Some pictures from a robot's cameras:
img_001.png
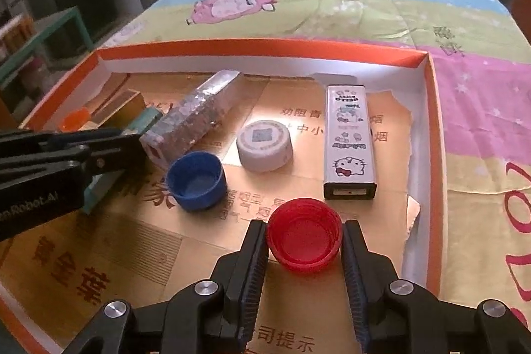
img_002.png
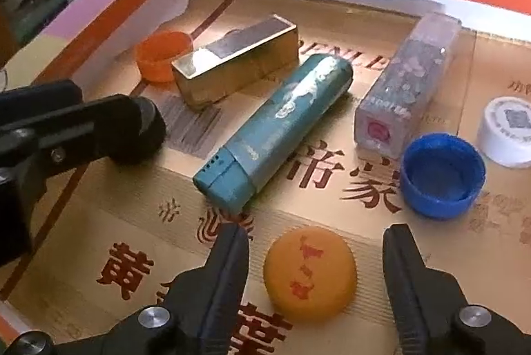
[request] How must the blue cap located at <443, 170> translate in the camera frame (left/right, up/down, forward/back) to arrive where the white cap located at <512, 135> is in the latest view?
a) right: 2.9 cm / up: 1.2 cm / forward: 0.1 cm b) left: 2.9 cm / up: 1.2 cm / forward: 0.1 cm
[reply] a) right: 2.9 cm / up: 1.2 cm / forward: 0.1 cm
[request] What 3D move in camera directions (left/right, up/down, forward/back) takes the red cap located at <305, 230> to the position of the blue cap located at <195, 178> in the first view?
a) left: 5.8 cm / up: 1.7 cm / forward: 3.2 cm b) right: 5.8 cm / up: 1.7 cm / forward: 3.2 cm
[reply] a) left: 5.8 cm / up: 1.7 cm / forward: 3.2 cm
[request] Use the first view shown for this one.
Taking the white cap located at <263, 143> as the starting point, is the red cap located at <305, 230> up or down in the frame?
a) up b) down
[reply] b) down
